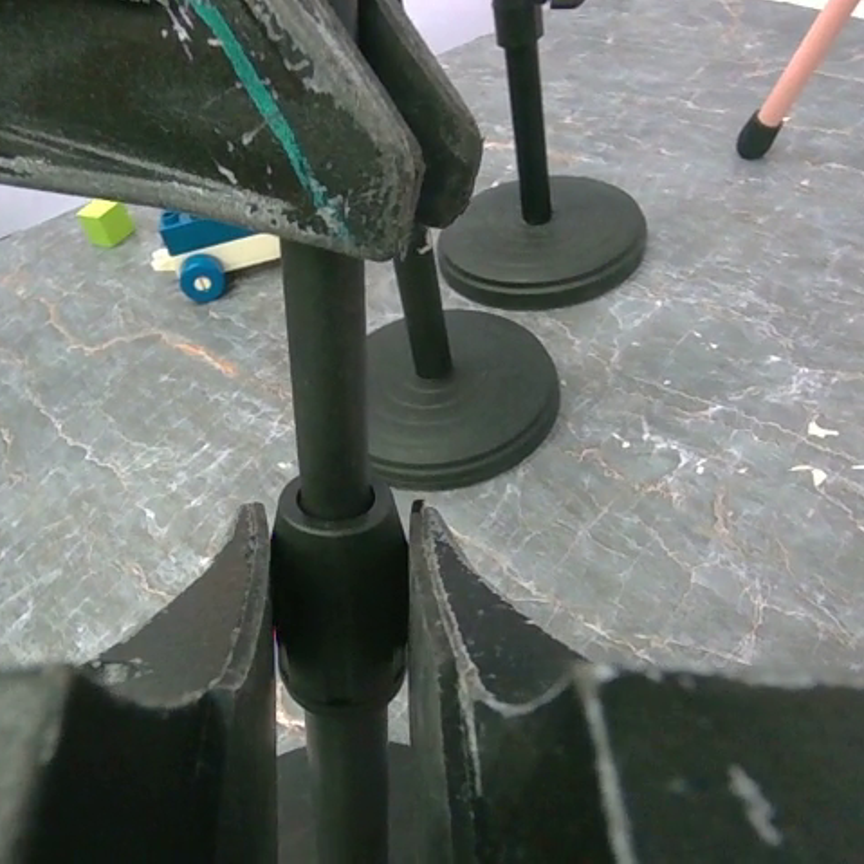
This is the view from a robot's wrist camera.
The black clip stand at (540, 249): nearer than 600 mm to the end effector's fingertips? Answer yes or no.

Yes.

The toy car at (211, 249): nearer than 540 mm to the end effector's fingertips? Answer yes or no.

Yes.

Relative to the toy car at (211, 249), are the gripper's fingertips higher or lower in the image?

Lower.

